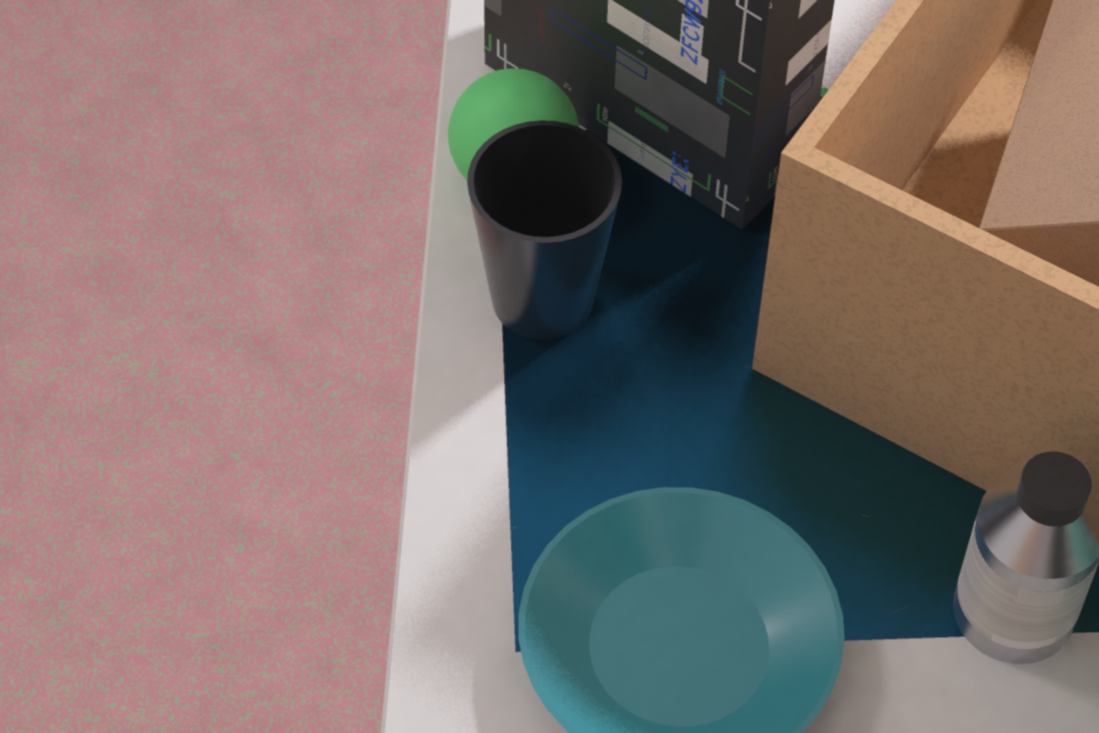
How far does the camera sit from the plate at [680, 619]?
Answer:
1.21 m
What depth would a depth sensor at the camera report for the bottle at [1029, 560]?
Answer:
1.14 m
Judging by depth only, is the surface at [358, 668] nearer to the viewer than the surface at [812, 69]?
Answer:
no
